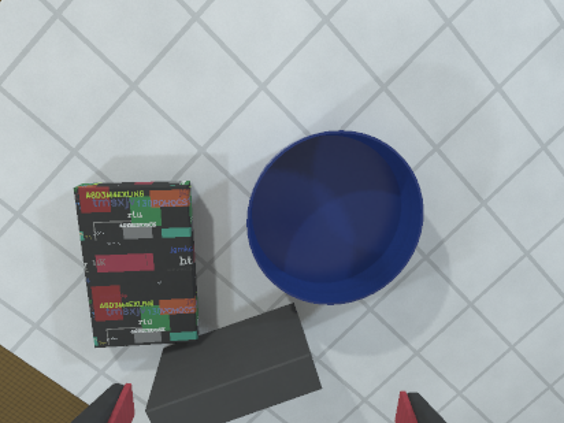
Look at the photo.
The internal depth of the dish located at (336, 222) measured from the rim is 2.1 centimetres.
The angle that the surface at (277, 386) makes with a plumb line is 90 degrees.
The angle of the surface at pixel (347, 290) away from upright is 6 degrees.
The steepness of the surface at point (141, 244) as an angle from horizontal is 0 degrees.
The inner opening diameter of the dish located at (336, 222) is 8.7 centimetres.
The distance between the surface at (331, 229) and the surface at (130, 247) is 10.7 centimetres.
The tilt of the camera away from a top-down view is 15 degrees.
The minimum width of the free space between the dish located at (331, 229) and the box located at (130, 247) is 3.0 centimetres.
